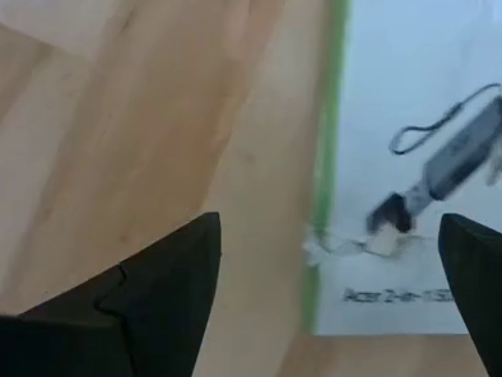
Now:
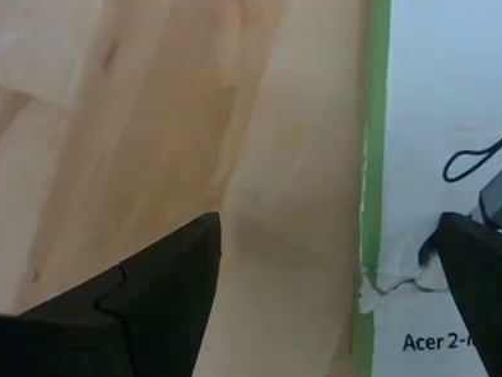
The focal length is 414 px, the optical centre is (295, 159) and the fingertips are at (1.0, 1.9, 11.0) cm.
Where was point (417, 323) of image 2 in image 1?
[358, 279]
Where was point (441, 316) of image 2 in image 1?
[381, 275]
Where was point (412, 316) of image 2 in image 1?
[354, 273]
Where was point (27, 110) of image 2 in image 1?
[50, 61]
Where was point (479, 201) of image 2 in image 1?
[423, 174]
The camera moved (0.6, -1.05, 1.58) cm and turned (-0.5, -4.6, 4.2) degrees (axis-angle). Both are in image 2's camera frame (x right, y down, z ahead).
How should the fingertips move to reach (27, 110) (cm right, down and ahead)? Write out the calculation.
Match in image 1: (50, 61)
Lens distortion: small
Without the rotation = (50, 61) rotated by (0.5, 4.6, -4.2) degrees = (86, 78)
Parallax in x = 86 − 27 = 59 px
Pixels from centre = 86 − 295 = -209 px
Depth = (focal length × move right − pixels from centre × move ahead) / parallax = (414 × 0.6 − (-209) × 1.58) / 59 = (248.4 − (-330.22)) / 59 = 578.62 / 59 = 9.8 cm
Right of the camera = (x − centre x) × depth / focal length = (27 − 295) × 9.8 / 414 = -6.3 cm
Down from the camera = (y − centre y) × depth / focal length = (110 − 159) × 9.8 / 414 = -1.2 cm
From the fingertips = (right, down, depth) − fingertips = (-6.3, -1.2, 9.8) − (1.0, 1.9, 11.0) = (-7.3, -3.1, -1.2) cm
Between the fingers? no
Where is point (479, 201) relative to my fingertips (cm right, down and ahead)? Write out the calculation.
Match in image 1: (423, 174)
Lens distortion: small
Without the rotation = (423, 174) rotated by (0.5, 4.6, -4.2) degrees = (461, 160)
Parallax in y = 160 − 201 = -41 px
Pixels from centre = 160 − 159 = 1 px
Depth = (focal length × move down − pixels from centre × move ahead) / parallax = (414 × (-1.05) − 1 × 1.58) / (-41) = (-434.7 − 1.58) / (-41) = -436.28 / (-41) = 10.6 cm
Right of the camera = (x − centre x) × depth / focal length = (479 − 295) × 10.6 / 414 = 4.7 cm
Down from the camera = (y − centre y) × depth / focal length = (201 − 159) × 10.6 / 414 = 1.1 cm
From the fingertips = (right, down, depth) − fingertips = (4.7, 1.1, 10.6) − (1.0, 1.9, 11.0) = (3.7, -0.8, -0.4) cm
Between the fingers? maybe
